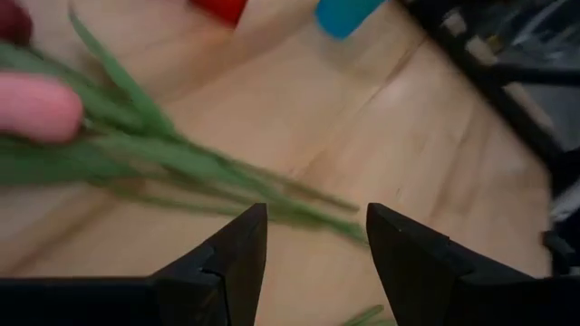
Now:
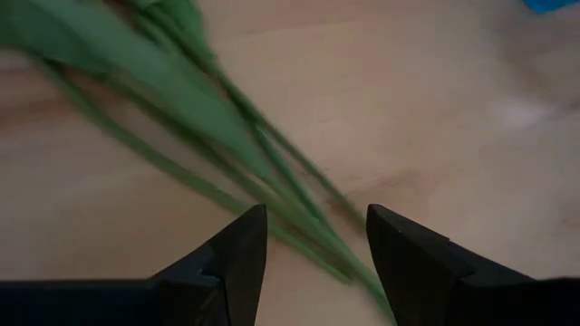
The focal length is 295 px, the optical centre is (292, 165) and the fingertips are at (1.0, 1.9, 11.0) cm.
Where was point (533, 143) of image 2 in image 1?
[379, 108]
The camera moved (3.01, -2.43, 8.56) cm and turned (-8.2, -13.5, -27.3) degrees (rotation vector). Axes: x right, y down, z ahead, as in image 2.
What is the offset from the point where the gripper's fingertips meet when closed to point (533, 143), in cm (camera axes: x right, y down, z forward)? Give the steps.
Match in image 1: (379, 108)
Lens distortion: small, but the parallax is too slight for a reliable depth
Estimated depth ≈ 22.9 cm
Right of the camera ≈ 19.0 cm
Down from the camera ≈ -1.7 cm
Offset = (right, down, depth) - fingertips = (19.0, -1.7, 22.9) - (1.0, 1.9, 11.0) = (18.0, -3.6, 11.9) cm
Would closing now pinch that exact spot? no
